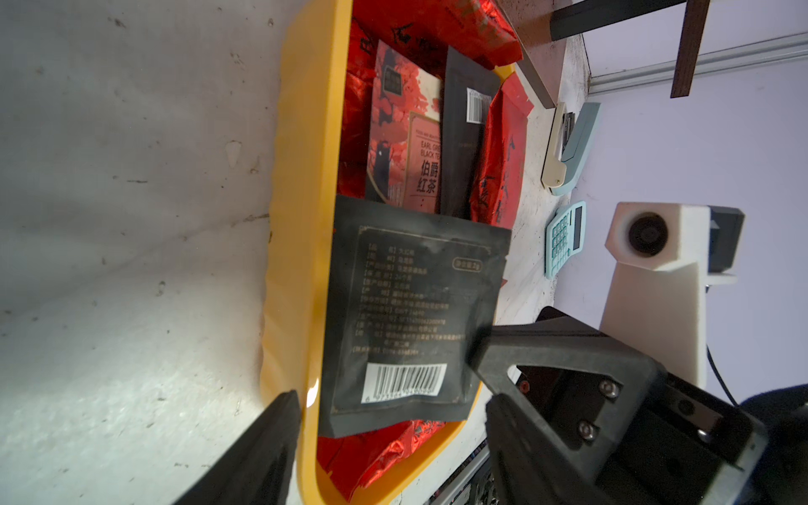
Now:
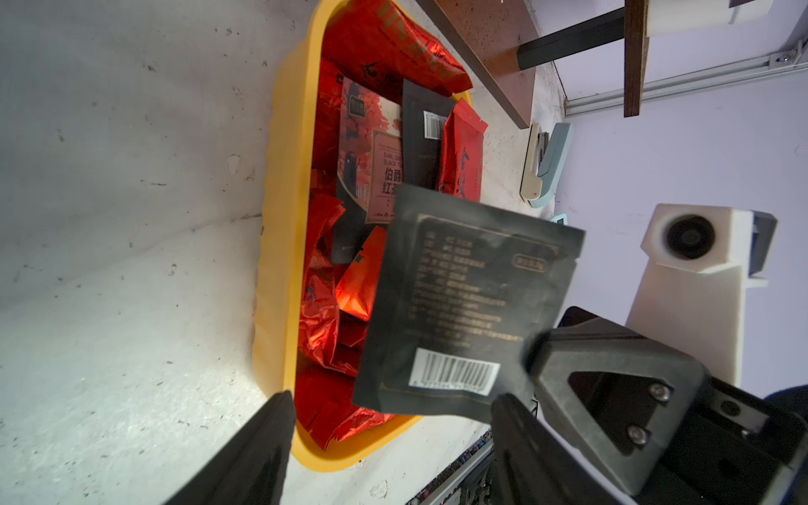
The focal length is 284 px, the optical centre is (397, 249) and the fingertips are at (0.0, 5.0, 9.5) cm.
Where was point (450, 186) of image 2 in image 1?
[494, 181]
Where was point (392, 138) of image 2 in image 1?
[431, 122]
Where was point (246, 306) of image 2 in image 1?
[252, 325]
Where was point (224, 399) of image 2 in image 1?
[229, 432]
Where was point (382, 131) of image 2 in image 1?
[420, 114]
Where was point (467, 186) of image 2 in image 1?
[511, 181]
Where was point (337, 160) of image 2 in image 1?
[367, 152]
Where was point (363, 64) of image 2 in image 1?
[394, 26]
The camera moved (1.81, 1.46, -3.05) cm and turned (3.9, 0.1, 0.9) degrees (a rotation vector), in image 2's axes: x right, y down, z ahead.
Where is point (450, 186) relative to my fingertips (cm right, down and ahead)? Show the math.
In image 1: (494, 181)
Lens distortion: small
With the camera's turn undone = (494, 181) rotated by (-3.9, -0.1, -0.9) degrees = (491, 200)
Disparity in x = 491 - 450 = 41 px
Pixels from centre = 491 - 397 = 94 px
Depth = (focal length × move right - pixels from centre × move ahead) / disparity = (284 × 1.81 - 94 × (-3.05)) / 41 = (514.04 - (-286.7)) / 41 = 800.74 / 41 = 19.5 cm
Right of the camera ≈ 3.6 cm
Down from the camera ≈ -4.0 cm
Offset = (right, down, depth) - fingertips = (3.6, -4.0, 19.5) - (0.0, 5.0, 9.5) = (3.6, -9.0, 10.0) cm
If I closed now, would that point be between the fingertips? no
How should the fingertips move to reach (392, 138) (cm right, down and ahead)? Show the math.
In image 1: (431, 122)
Lens distortion: small
With the camera's turn undone = (431, 122) rotated by (-3.9, -0.1, -0.9) degrees = (428, 144)
Disparity in x = 428 - 392 = 36 px
Pixels from centre = 428 - 397 = 31 px
Depth = (focal length × move right - pixels from centre × move ahead) / disparity = (284 × 1.81 - 31 × (-3.05)) / 36 = (514.04 - (-94.55)) / 36 = 608.59 / 36 = 16.9 cm
Right of the camera ≈ -0.3 cm
Down from the camera ≈ -6.2 cm
Offset = (right, down, depth) - fingertips = (-0.3, -6.2, 16.9) - (0.0, 5.0, 9.5) = (-0.3, -11.2, 7.4) cm
If I closed now, would that point be between the fingertips? no
